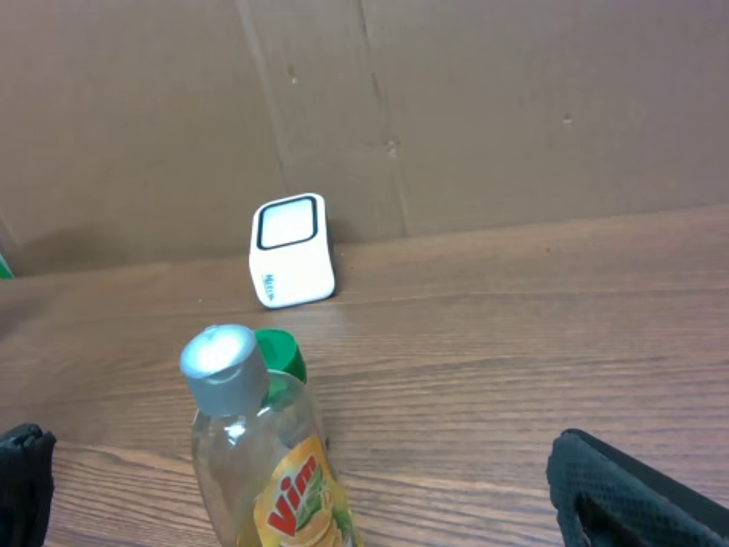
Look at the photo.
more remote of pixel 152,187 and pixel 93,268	Pixel 93,268.
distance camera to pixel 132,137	0.69 metres.
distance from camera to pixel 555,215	0.59 metres.
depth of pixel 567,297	0.46 metres.
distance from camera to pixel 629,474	0.08 metres.
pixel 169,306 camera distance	0.62 metres.
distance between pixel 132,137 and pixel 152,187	0.08 metres.
